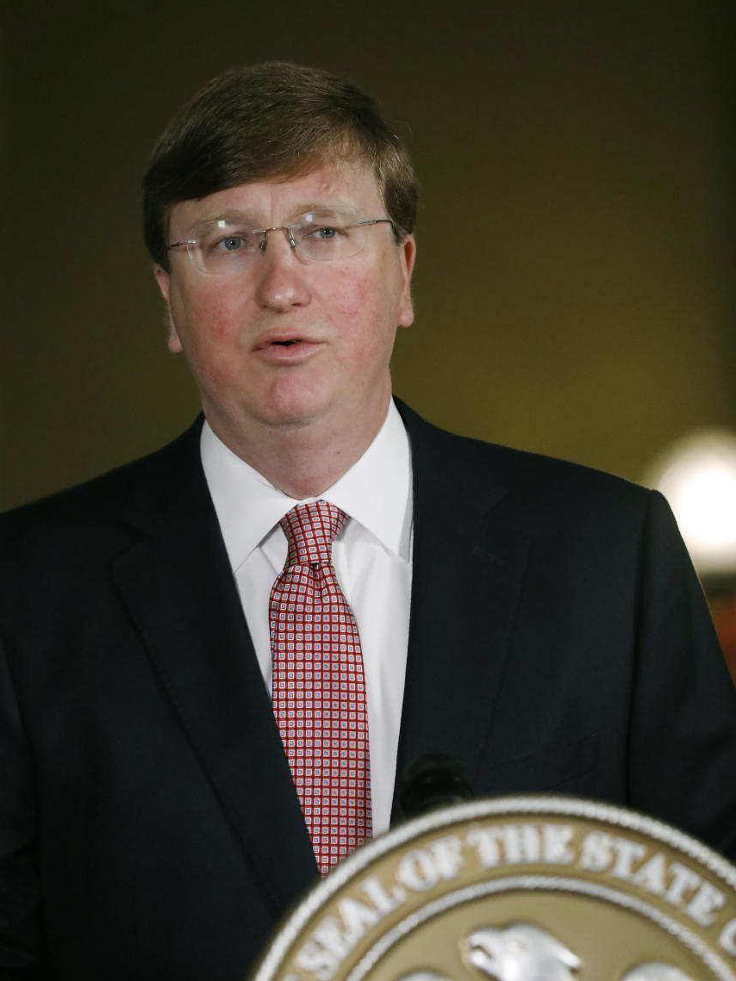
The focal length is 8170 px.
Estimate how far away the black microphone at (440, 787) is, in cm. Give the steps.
Edges: (397, 810), (472, 787)
True span across the view ≈ 4.4 cm
Span in pixels = √((472 − 397)² + (810 − 787)²) = 78 px
Depth = focal length × true span / span in pixels = 8170 × 4.4 / 78 = 460.9 cm
